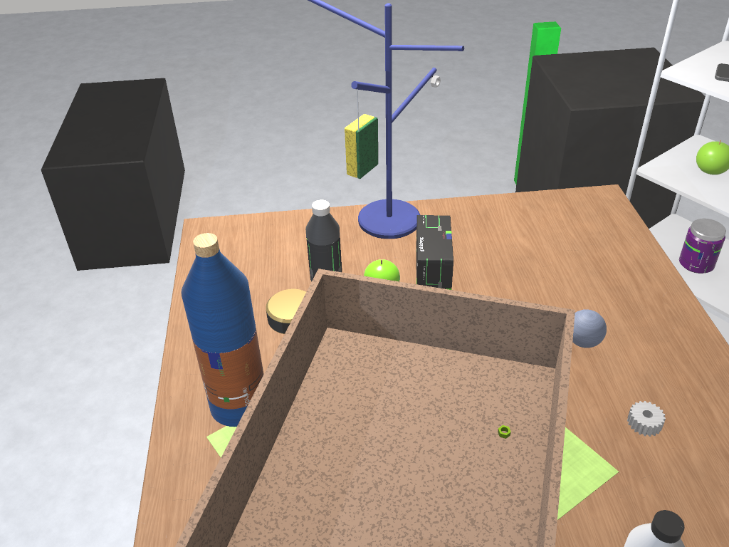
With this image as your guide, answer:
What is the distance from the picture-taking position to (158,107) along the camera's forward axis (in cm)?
279.7

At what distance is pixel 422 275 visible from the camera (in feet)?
4.114

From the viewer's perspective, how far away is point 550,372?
113.3 centimetres

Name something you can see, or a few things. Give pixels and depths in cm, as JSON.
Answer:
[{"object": "nut", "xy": [502, 434], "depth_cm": 103.3}, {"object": "gear", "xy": [646, 418], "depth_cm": 103.7}]

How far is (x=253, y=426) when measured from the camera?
0.946 meters

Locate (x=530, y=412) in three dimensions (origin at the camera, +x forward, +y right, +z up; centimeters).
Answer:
(107.3, 24.5, -20.5)

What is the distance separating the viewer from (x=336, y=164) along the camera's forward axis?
3284 mm

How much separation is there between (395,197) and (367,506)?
220.5cm

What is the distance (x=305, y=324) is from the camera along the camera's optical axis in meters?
1.096

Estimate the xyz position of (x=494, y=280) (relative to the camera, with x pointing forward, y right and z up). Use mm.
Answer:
(1311, 235, -12)

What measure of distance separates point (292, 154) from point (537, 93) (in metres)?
1.415

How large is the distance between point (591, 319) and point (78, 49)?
412.5 centimetres

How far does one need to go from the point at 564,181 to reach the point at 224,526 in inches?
61.26

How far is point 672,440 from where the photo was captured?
1031 mm

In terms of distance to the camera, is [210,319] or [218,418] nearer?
[210,319]

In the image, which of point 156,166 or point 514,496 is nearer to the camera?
point 514,496

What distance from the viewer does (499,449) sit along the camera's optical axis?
1.023m

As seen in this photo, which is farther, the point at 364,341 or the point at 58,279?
the point at 58,279
